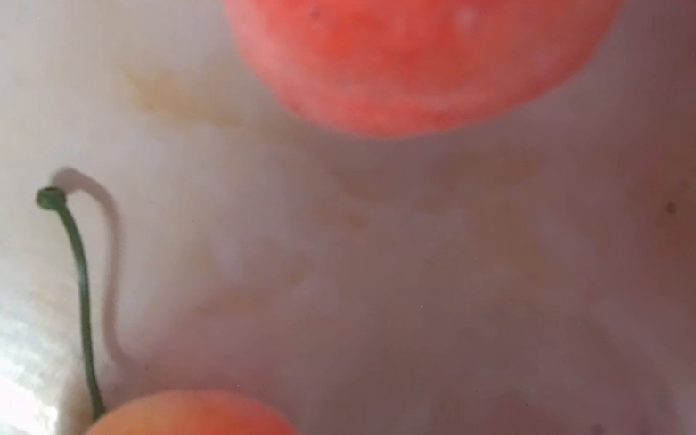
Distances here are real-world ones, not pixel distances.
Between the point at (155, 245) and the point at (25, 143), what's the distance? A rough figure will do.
~26 mm
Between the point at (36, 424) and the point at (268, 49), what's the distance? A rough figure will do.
~74 mm
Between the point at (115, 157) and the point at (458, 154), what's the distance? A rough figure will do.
~53 mm
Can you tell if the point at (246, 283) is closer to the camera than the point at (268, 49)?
nope
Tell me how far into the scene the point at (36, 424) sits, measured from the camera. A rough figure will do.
~95 mm
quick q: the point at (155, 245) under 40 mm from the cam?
nope
